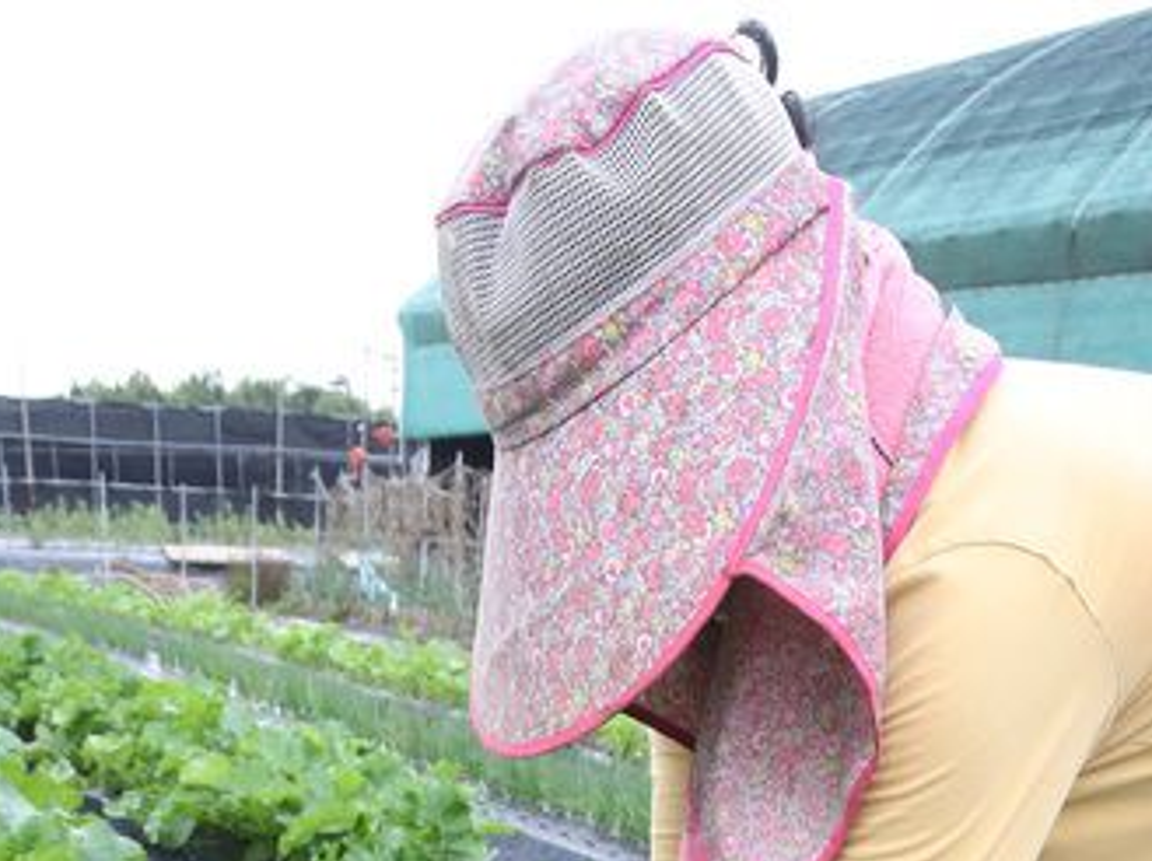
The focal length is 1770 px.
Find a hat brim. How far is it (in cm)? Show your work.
Location: (646, 502)
Opposite edges: (484, 740), (842, 187)
Apparent size = sqrt((842 - 484)^2 + (740 - 187)^2) = 659 px
Actual size: about 31.5 cm
Distance = focal length * actual size / apparent size = 1770 * 31.5 / 659 = 84.6 cm
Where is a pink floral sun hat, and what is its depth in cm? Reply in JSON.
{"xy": [702, 474], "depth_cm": 82.5}
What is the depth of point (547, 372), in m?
0.870
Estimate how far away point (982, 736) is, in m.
0.808
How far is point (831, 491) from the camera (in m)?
0.822
